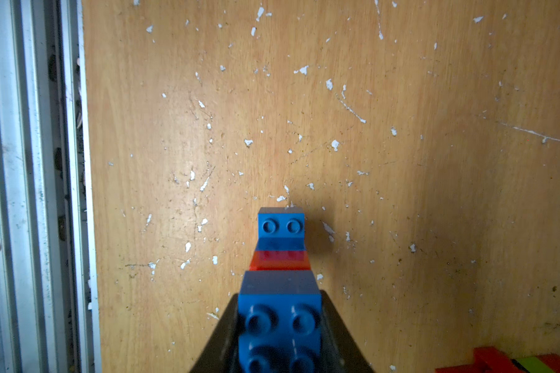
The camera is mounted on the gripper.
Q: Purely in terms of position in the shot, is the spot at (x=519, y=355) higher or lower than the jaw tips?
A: Lower.
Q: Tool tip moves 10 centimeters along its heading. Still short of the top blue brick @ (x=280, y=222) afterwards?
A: No.
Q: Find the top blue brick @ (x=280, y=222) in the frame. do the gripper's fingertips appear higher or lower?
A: Lower.
